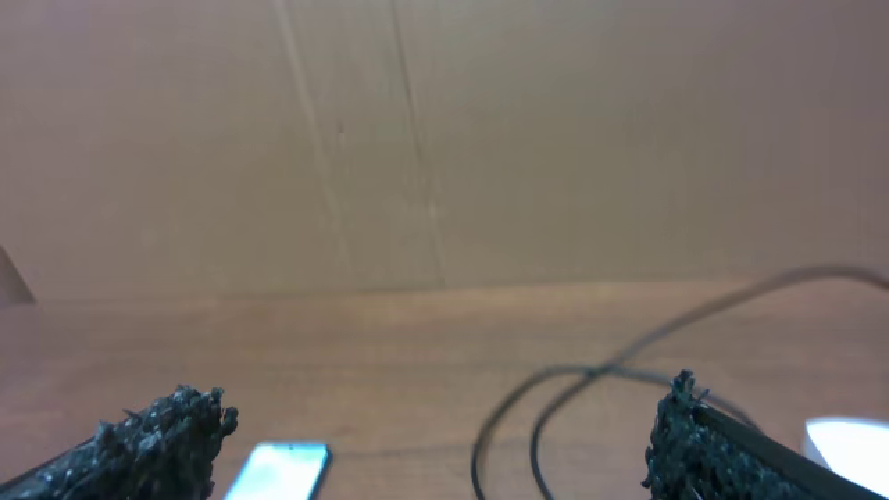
* **left/right shift for the phone:** 0.136 m left
